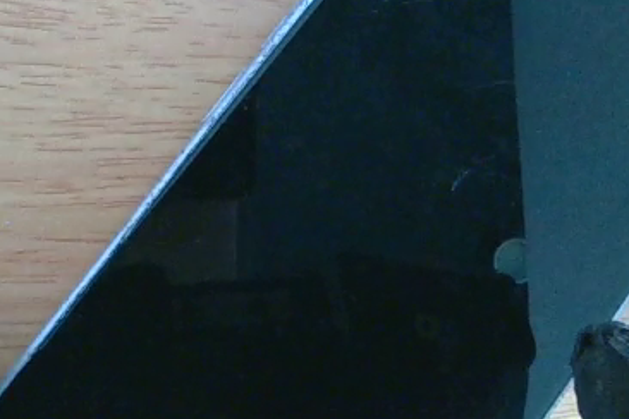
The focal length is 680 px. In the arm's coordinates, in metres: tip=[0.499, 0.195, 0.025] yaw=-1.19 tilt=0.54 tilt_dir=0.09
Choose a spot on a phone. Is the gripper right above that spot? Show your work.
Phone: at (320, 339)
Where the gripper would land: (253, 346)
Offset right in the picture ≈ 0.011 m
Offset up in the picture ≈ 0.001 m
Picture right, in the arm's axes = (cos(yaw), sin(yaw)) = (cos(-1.19), sin(-1.19)) = (0.372, -0.928)
Picture up, in the arm's axes = (-sin(yaw), cos(yaw)) = (0.928, 0.372)
Move = offset right · picture right + offset up · picture up = 0.011 · (0.372, -0.928) + 0.001 · (0.928, 0.372) = (0.005, -0.010) m
Target = tip + move = (0.499, 0.195) + (0.005, -0.010) = (0.504, 0.185) m
Length of the move = √(0.005² + (-0.010)²) = 0.011 m
Lined up (within 0.02 m)? 0.011 < 0.02, so yes
